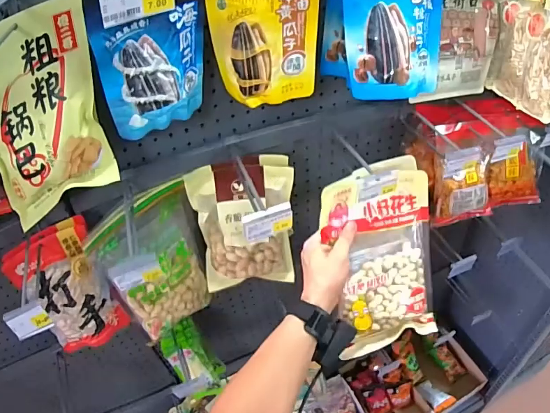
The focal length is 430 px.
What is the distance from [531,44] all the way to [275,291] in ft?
2.321

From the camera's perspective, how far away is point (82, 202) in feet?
1.956

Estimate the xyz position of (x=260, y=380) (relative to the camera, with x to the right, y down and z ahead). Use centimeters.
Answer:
(-2.6, 19.2, 46.0)

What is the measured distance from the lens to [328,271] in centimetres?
54.0

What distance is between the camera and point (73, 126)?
478mm

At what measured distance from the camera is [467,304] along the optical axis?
1.317 meters

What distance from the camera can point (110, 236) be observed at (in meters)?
0.611

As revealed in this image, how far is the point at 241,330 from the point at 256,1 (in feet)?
2.343

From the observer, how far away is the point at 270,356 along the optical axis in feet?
1.571

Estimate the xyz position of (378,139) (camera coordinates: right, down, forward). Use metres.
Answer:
(0.191, -0.127, 0.786)

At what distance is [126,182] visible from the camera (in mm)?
607

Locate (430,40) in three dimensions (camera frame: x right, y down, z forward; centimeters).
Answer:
(19.9, -23.3, 53.2)

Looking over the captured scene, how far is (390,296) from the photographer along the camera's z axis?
575 mm

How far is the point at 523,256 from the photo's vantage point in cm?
101.0

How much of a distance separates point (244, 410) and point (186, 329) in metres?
0.367
